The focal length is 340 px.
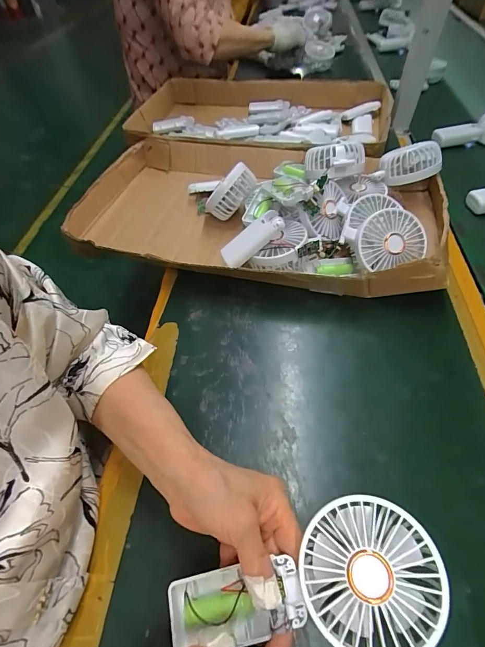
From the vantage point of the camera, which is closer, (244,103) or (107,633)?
(107,633)

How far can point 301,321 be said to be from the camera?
1.457 ft

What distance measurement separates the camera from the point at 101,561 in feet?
0.967

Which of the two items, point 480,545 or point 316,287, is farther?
point 316,287

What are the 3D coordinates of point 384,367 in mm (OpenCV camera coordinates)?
(167, 51, 397)

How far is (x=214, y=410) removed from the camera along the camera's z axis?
1.217ft

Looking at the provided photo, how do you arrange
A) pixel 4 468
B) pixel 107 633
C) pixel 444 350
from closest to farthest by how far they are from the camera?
pixel 4 468 < pixel 107 633 < pixel 444 350

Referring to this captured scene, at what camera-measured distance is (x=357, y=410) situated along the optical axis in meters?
0.364

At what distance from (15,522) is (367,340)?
1.225 ft

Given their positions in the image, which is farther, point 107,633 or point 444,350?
point 444,350

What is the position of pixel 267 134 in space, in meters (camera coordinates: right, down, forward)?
(0.051, -0.382, 0.692)

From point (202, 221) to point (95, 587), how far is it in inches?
19.70

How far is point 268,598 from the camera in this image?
221mm

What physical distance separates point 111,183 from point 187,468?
1.758ft

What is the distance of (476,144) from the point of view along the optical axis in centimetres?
72.3

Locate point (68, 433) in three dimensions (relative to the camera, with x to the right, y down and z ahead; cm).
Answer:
(-12.6, 8.0, 25.4)

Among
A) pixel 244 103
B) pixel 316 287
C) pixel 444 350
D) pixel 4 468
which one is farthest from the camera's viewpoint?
pixel 244 103

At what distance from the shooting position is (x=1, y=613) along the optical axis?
0.210 m

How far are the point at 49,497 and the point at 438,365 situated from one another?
394 millimetres

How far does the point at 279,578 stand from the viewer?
232mm

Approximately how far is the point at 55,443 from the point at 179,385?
0.157 metres

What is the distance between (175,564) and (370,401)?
0.790 ft

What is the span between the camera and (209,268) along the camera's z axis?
448 millimetres
